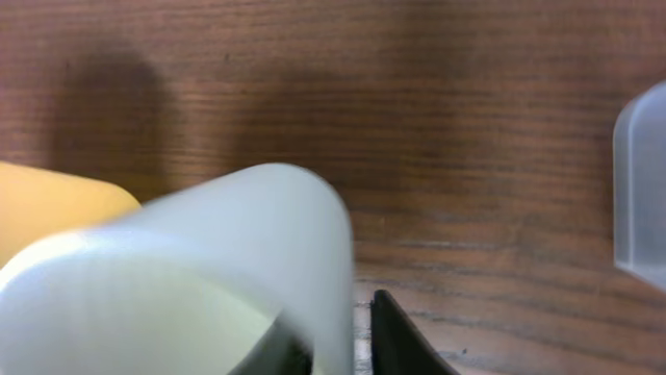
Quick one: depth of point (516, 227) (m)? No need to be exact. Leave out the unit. 0.14
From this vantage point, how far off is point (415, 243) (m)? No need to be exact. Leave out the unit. 0.14
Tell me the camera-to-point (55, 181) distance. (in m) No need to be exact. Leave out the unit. 0.12
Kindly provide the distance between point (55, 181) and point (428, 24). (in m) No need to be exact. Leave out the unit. 0.16
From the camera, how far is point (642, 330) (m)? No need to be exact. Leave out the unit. 0.13
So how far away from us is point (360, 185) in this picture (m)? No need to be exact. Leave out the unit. 0.15
